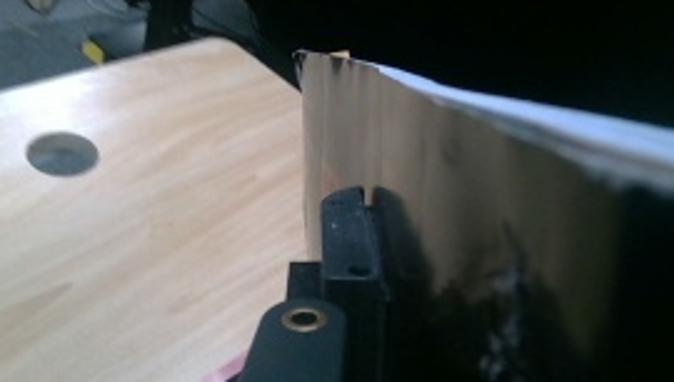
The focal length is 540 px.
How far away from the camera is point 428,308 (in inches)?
3.20

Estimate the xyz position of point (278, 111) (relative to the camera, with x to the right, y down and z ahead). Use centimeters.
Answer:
(-5.8, -7.9, 53.6)

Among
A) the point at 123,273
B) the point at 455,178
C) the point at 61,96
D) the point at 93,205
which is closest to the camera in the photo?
the point at 455,178

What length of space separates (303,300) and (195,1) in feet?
5.45

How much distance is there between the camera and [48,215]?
359 mm

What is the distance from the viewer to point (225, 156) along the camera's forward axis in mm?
464

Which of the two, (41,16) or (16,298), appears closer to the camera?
(16,298)

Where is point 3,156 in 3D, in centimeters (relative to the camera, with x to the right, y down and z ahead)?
(-24.0, -2.5, 38.2)

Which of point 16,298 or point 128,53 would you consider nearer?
point 16,298

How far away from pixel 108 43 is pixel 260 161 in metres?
1.27

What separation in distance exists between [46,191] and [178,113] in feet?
0.47

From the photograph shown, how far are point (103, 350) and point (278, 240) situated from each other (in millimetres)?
150

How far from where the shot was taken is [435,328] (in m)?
0.08

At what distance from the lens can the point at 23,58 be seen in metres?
1.39

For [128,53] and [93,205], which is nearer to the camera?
[93,205]

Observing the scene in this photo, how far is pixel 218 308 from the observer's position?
354 mm

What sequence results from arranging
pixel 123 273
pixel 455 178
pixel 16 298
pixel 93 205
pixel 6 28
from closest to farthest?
1. pixel 455 178
2. pixel 16 298
3. pixel 123 273
4. pixel 93 205
5. pixel 6 28

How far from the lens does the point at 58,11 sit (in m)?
1.59

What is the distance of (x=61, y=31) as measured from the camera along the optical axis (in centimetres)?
152.6

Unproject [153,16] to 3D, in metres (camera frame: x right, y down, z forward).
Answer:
(-0.510, -0.485, 1.496)

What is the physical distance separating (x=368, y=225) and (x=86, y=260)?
29.8cm

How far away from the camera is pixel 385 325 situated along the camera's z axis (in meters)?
0.08

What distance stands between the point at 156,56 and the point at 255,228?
230 mm
